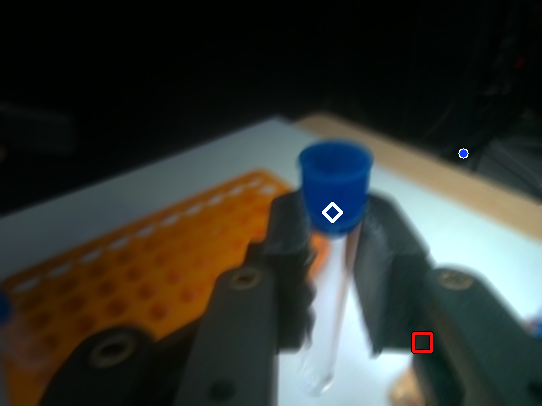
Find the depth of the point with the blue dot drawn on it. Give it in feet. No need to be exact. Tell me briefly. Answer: Estimated at 5 ft.
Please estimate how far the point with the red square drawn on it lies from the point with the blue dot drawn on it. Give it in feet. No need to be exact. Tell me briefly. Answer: Around 6 ft.
